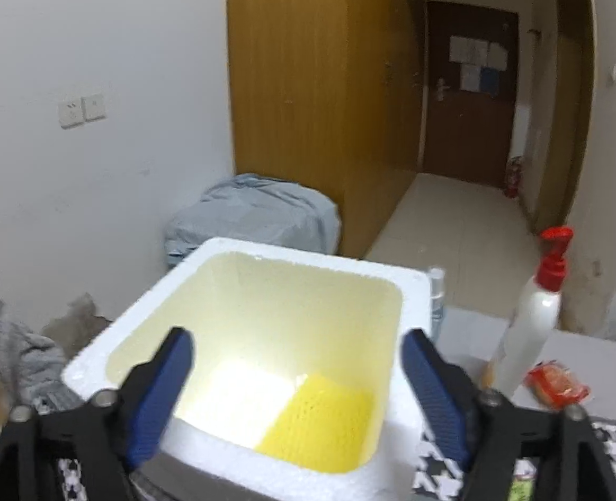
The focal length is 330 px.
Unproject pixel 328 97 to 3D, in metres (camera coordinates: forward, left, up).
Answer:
(1.197, -0.084, 0.611)

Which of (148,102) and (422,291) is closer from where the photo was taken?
(422,291)

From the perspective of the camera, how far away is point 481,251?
6.707 feet

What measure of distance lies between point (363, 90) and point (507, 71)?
2.549m

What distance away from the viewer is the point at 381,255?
2017 millimetres

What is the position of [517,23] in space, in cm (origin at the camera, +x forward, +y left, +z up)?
(224.2, -224.9, 236.4)

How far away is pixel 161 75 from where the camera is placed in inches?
39.86

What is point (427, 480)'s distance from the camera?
220mm

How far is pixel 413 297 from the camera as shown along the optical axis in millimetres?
198

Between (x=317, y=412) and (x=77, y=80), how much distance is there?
1.088 metres

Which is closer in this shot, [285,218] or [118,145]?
[118,145]

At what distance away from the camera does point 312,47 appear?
3.664 feet

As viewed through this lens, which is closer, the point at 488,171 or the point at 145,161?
the point at 145,161

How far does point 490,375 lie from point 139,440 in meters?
0.319

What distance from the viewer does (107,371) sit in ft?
0.457

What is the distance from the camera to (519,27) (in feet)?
7.374

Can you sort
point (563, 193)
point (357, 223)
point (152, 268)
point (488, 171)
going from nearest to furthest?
1. point (152, 268)
2. point (357, 223)
3. point (563, 193)
4. point (488, 171)

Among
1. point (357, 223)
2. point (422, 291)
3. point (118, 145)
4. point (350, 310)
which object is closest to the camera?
point (422, 291)

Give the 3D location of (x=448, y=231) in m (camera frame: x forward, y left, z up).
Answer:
(2.299, -1.065, 0.137)

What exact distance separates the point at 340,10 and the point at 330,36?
4.80 inches

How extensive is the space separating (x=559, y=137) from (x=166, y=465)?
2.832m

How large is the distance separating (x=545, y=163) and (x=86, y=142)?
2944 mm

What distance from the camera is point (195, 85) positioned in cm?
118.1
